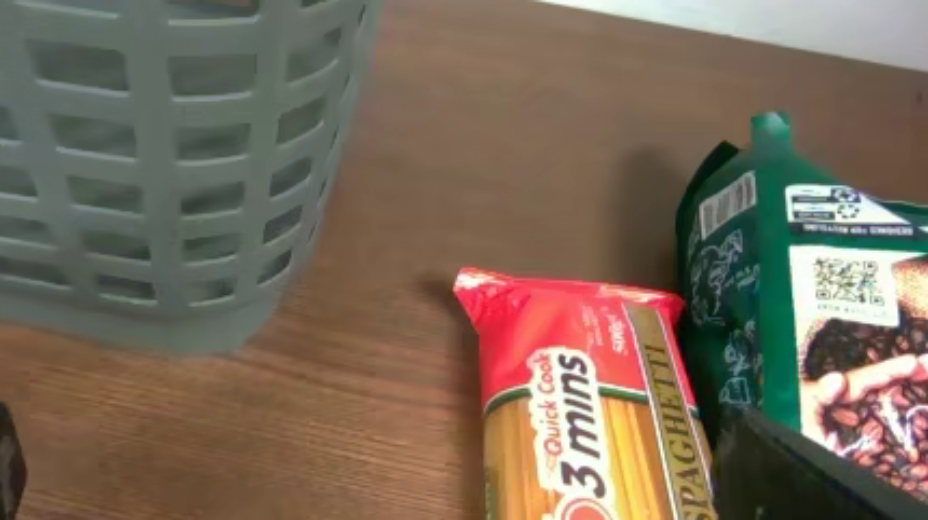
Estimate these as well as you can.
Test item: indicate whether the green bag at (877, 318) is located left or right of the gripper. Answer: right
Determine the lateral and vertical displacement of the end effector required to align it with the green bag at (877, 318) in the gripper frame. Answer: right: 17.1 cm, then down: 6.8 cm
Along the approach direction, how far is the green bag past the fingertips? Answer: around 12.4 cm
